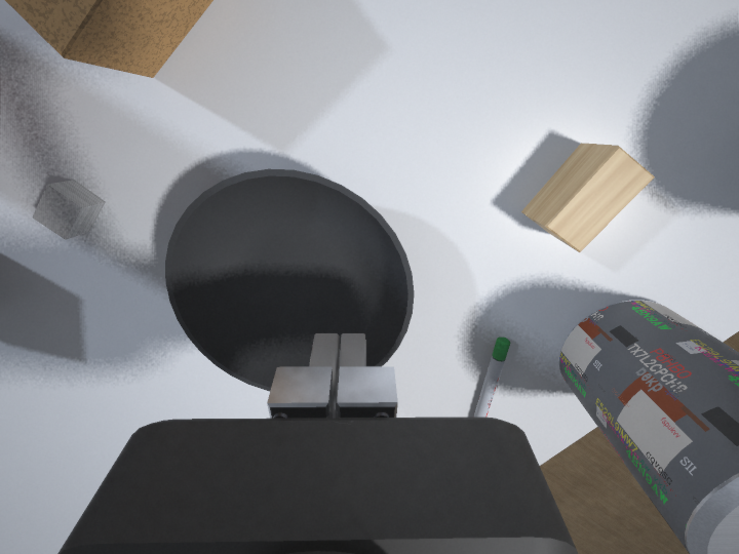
- Depth estimate for the pen at (492, 377), please. (in centimeters) Return JSON.
- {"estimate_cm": 22.3}
- If I'm looking through this camera, how far away is the can at (665, 412) (centimeters)? Return JSON.
- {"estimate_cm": 14.4}
- How far into the scene is the block at (587, 193), counting from the camera (centimeters)? Return JSON.
- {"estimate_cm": 15.4}
- Report the point-to-point distance between the spot at (229, 317) and the bowl at (285, 273). (in centimeters) Return JSON.
- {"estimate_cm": 4.2}
